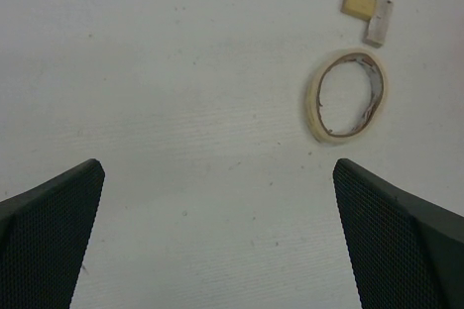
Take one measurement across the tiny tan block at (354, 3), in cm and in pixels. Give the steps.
Real size ≈ 3.5 cm
Endpoints: (344, 0), (374, 11)
Apparent size = √((374 - 344)² + (11 - 0)²) = 32 px
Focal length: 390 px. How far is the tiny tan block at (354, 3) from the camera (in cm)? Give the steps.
Depth = focal length × real size / apparent size = 390 × 3.5 / 32 = 42.7 cm
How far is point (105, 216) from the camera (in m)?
0.34
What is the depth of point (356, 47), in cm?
41.6
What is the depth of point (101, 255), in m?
0.33
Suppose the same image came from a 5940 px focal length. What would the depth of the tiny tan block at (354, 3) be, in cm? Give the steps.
Depth = focal length × real size / apparent size = 5940 × 3.5 / 32 = 649.7 cm
